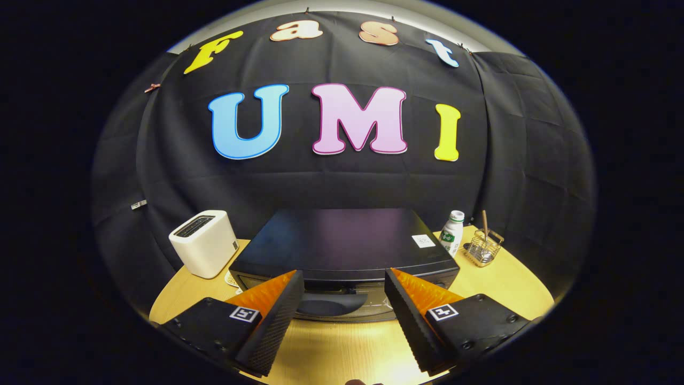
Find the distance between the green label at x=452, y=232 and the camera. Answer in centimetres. I'd estimate 37.0 cm.
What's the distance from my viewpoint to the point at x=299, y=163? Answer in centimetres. I'd say 59.5 cm.
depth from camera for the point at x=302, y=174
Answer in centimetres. Maybe 61.0 cm.
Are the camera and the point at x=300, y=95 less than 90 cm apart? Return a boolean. True
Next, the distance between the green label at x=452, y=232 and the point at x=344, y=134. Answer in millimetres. 502 mm
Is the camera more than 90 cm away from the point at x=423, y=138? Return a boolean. False
